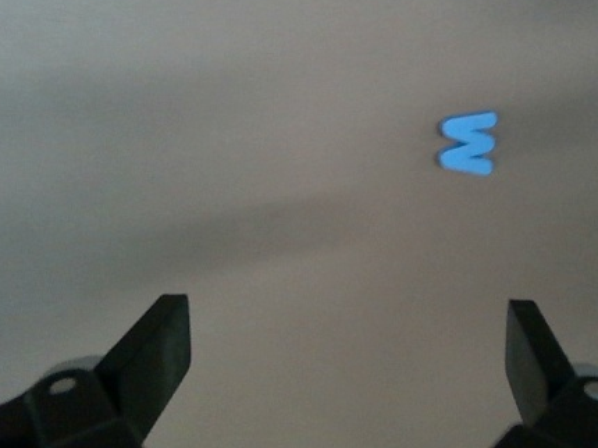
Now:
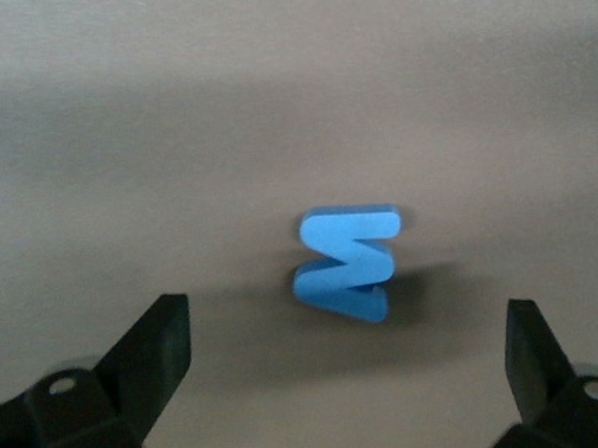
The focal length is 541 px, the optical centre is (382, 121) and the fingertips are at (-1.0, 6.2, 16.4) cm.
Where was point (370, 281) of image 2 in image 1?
[482, 152]
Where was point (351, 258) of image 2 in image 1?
[471, 140]
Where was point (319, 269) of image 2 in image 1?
[452, 149]
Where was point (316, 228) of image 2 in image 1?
[451, 126]
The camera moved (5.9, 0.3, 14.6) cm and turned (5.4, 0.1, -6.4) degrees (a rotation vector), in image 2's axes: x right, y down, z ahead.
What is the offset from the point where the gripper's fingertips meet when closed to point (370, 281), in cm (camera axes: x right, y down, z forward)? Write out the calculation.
Same point in image 1: (482, 152)
Lens distortion: small
Corrected for the turn = (482, 152) rotated by (-5.4, -0.1, 6.4) degrees = (475, 215)
Parallax in x = 475 - 370 = 105 px
Pixels from centre = 475 - 382 = 93 px
Depth = (focal length * move right - pixels from centre * move ahead) / parallax = (541 * 5.9 - 93 * 14.6) / 105 = (3191.9 - 1357.8) / 105 = 1834.1 / 105 = 17.5 cm
Right of the camera = (x - centre x) * depth / focal length = (370 - 382) * 17.5 / 541 = -0.4 cm
Down from the camera = (y - centre y) * depth / focal length = (281 - 121) * 17.5 / 541 = 5.2 cm
Offset = (right, down, depth) - fingertips = (-0.4, 5.2, 17.5) - (-1.0, 6.2, 16.4) = (0.6, -1.0, 1.1) cm
Would the fingertips close on that exact spot? maybe
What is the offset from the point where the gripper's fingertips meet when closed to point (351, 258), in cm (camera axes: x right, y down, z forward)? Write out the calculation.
Same point in image 1: (471, 140)
Lens distortion: small
Corrected for the turn = (471, 140) rotated by (-5.4, -0.1, 6.4) degrees = (465, 201)
Parallax in x = 465 - 351 = 114 px
Pixels from centre = 465 - 382 = 83 px
Depth = (focal length * move right - pixels from centre * move ahead) / parallax = (541 * 5.9 - 83 * 14.6) / 114 = (3191.9 - 1211.8) / 114 = 1980.1 / 114 = 17.4 cm
Right of the camera = (x - centre x) * depth / focal length = (351 - 382) * 17.4 / 541 = -1.0 cm
Down from the camera = (y - centre y) * depth / focal length = (258 - 121) * 17.4 / 541 = 4.4 cm
Offset = (right, down, depth) - fingertips = (-1.0, 4.4, 17.4) - (-1.0, 6.2, 16.4) = (0.0, -1.8, 1.0) cm
Would the fingertips close on that exact spot? maybe
